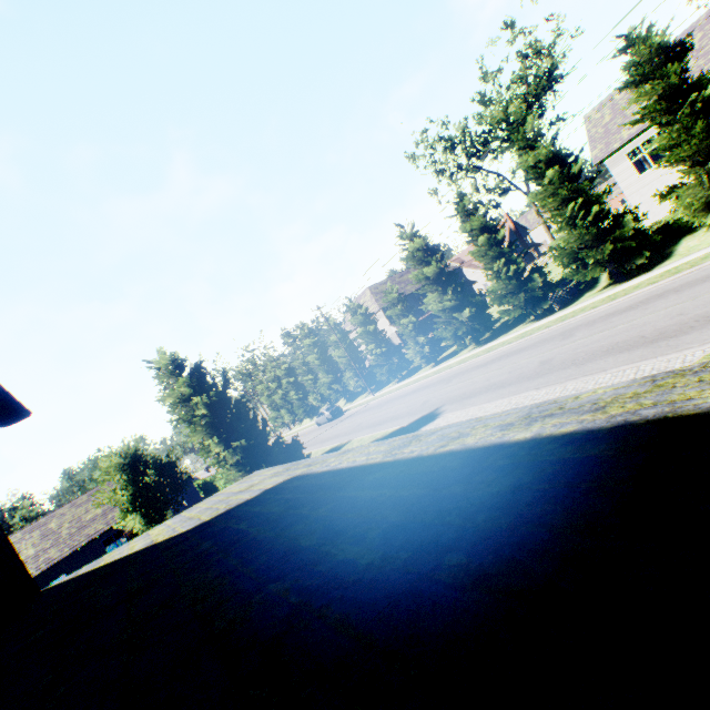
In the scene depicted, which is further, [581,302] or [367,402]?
[367,402]

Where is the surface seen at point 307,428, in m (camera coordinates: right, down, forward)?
(-6.51, 10.18, 49.00)

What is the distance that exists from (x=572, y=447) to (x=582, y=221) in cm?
2422

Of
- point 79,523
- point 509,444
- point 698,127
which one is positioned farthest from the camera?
point 79,523

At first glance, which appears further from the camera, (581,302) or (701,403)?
(581,302)

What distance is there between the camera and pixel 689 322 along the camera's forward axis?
10859 millimetres

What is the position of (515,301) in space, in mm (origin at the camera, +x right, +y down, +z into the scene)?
(11070, -3716, 24516)

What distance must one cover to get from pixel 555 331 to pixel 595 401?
19.0m

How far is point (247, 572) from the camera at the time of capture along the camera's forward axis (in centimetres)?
239

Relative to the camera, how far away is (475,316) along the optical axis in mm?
28953

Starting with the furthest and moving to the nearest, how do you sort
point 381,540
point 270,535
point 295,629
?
point 270,535 > point 381,540 > point 295,629

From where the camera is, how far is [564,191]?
66.5 feet

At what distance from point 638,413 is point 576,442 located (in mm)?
463

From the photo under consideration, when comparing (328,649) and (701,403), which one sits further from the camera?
(701,403)

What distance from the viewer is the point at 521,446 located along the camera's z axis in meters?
2.61

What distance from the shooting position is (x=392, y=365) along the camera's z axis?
124 ft

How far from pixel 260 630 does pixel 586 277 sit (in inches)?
968

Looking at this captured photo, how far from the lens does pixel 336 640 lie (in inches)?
50.2

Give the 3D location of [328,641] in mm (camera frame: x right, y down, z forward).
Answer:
(-95, 1041, 1288)

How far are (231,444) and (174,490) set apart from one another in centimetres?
624

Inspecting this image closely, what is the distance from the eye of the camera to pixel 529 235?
74625 mm

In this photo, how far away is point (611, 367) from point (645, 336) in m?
2.05

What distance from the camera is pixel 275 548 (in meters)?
2.67
